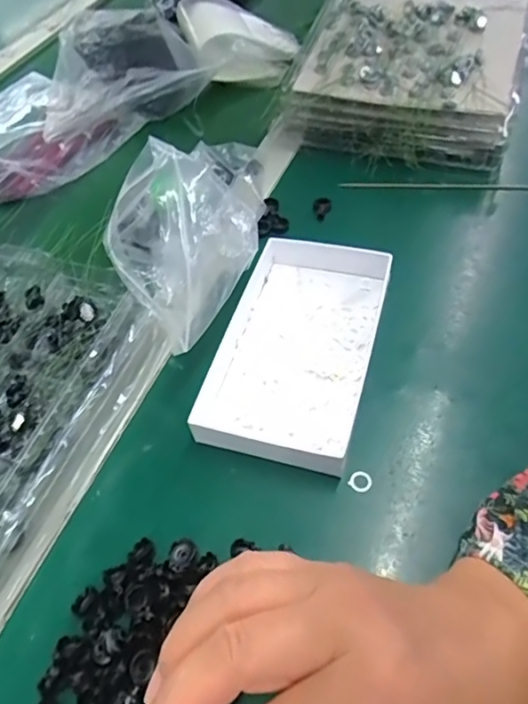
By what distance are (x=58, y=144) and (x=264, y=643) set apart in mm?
559

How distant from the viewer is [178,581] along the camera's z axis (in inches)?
11.59

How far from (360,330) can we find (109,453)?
0.20 m

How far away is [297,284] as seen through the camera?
43.8 cm

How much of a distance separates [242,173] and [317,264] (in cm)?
12.4

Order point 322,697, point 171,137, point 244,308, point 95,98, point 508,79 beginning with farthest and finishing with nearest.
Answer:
point 171,137 > point 95,98 > point 508,79 > point 244,308 > point 322,697

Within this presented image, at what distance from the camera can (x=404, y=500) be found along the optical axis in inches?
12.72

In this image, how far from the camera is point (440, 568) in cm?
29.7

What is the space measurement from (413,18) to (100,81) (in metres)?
0.33

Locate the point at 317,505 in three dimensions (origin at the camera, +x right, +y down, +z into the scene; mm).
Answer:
(32, 92, 325)

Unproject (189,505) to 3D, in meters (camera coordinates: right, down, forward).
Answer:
(-0.045, 0.093, 0.330)

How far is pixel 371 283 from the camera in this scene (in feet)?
1.39

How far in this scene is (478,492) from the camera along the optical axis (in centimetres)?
32.5

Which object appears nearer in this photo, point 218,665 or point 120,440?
point 218,665

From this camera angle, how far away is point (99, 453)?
14.15 inches

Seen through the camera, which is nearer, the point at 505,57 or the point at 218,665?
the point at 218,665

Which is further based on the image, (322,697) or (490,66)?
(490,66)

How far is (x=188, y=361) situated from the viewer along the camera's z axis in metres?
0.39

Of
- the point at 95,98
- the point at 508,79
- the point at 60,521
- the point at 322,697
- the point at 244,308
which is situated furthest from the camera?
the point at 95,98

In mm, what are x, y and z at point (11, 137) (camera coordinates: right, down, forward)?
(-277, -235, 595)

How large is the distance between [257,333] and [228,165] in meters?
0.18

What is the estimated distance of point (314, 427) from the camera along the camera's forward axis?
34.4 cm

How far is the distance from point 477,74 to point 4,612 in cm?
55.3
